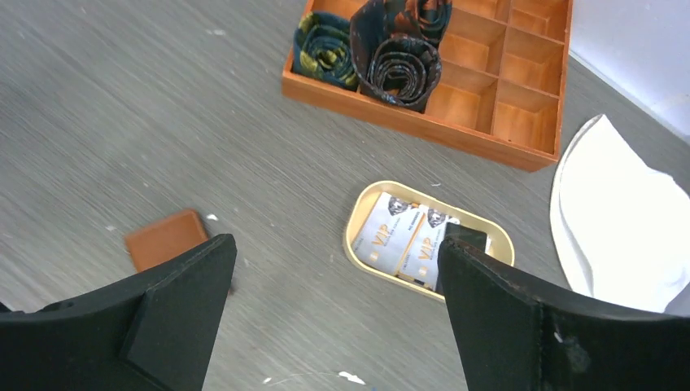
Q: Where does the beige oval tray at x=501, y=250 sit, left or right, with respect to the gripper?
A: right
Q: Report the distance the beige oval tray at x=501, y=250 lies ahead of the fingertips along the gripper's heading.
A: 13 centimetres
